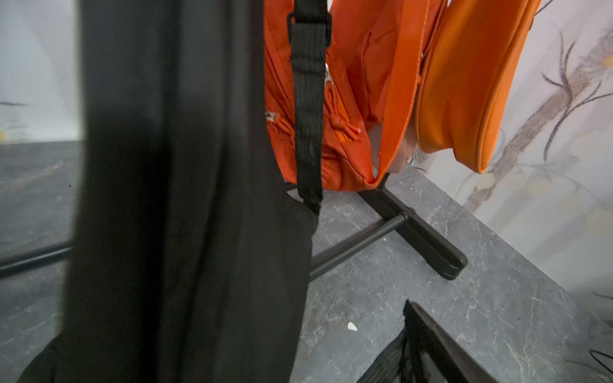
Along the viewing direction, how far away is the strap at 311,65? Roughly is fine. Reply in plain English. I'd estimate 0.16 metres.
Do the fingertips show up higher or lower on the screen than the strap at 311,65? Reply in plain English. The fingertips are lower in the image.
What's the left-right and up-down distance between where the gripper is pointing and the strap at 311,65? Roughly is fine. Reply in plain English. Move the gripper 0.00 metres to the left and 0.09 metres up.
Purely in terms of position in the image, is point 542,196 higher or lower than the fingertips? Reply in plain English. Point 542,196 is higher in the image.
